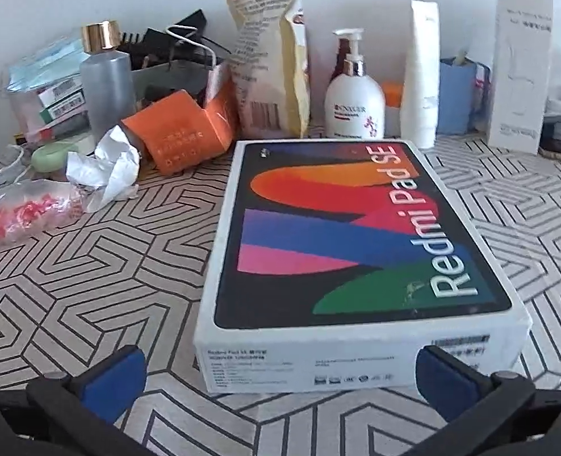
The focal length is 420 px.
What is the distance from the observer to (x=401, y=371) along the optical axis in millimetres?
207

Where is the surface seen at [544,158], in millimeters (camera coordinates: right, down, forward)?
(357, -99, 489)

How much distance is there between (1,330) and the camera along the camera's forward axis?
26.1 cm

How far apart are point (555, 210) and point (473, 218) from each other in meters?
0.103

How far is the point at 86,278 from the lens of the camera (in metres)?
0.313

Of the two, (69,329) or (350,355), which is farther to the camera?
(69,329)

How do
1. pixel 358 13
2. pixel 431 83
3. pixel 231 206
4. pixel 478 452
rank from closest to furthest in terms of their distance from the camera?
pixel 478 452 → pixel 231 206 → pixel 431 83 → pixel 358 13

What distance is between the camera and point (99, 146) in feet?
1.302

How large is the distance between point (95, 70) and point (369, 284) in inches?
13.87

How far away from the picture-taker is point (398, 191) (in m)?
0.320

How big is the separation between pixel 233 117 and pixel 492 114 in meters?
0.336

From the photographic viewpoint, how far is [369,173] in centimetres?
34.8

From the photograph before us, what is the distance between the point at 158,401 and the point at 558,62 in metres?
0.694

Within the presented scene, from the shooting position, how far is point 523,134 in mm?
488

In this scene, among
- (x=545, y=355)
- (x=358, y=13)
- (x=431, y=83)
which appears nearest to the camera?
(x=545, y=355)

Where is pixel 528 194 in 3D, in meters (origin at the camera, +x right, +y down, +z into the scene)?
(0.267, -0.039, 0.400)

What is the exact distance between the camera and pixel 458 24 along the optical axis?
1.744 feet

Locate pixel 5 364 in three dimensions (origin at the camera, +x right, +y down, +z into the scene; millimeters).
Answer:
(-187, 90, 233)

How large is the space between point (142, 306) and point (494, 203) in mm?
337

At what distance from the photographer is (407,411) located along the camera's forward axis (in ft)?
0.656

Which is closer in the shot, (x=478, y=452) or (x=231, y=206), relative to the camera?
(x=478, y=452)

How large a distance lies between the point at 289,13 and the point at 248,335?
0.321m

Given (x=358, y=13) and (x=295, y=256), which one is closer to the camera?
(x=295, y=256)
